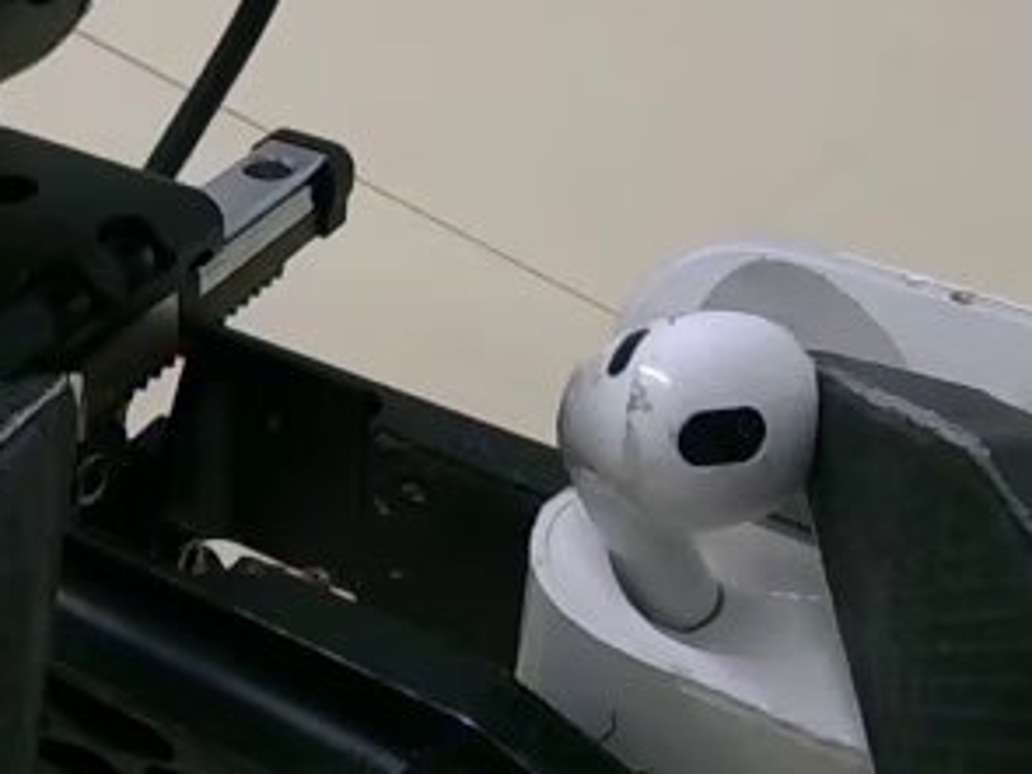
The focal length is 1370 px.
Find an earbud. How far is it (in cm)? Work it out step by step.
Location: (687, 429)
Opposite edges: (592, 515), (817, 402)
Size in pixels = √((817 - 592)² + (515 - 402)²) = 252 px
True size ≈ 1.8 cm
Depth = focal length × true size / size in pixels = 1370 × 1.8 / 252 = 9.8 cm
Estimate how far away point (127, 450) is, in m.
0.146
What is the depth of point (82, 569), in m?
0.118
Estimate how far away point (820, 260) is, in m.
0.119
